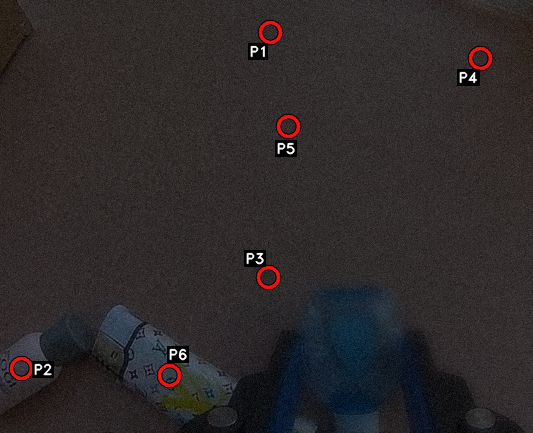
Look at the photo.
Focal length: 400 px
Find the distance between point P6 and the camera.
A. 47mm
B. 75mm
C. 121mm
C.

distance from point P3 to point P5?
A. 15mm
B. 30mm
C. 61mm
C.

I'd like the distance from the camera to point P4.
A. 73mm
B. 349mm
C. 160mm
C.

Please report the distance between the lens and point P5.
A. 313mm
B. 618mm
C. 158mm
C.

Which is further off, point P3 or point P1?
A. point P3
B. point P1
B.

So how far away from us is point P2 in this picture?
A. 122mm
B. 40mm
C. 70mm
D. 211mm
A.

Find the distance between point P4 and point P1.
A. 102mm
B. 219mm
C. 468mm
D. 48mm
A.

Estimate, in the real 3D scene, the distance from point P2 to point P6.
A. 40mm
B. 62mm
B.

